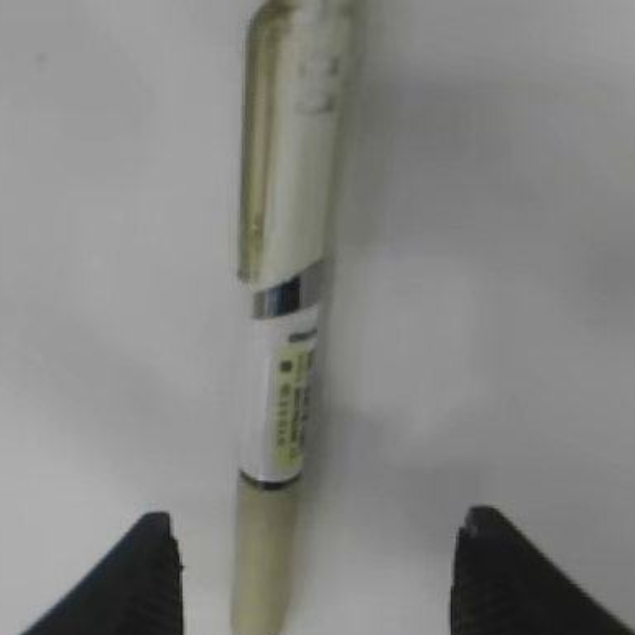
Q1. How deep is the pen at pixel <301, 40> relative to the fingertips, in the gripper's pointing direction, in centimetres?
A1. approx. 2.4 cm

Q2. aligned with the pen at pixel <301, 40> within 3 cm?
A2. no

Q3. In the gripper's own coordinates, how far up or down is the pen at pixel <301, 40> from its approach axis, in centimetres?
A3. up 6.7 cm

